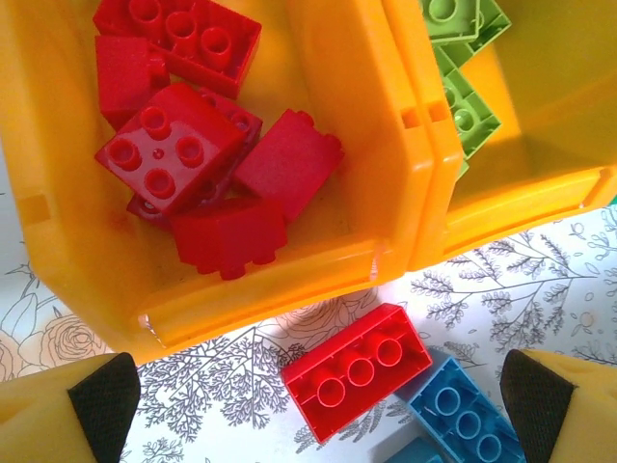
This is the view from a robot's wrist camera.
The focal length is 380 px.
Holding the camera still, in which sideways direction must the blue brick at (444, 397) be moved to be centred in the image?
Left
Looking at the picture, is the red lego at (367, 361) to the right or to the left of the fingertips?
Right
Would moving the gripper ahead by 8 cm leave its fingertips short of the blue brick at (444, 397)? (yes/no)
No
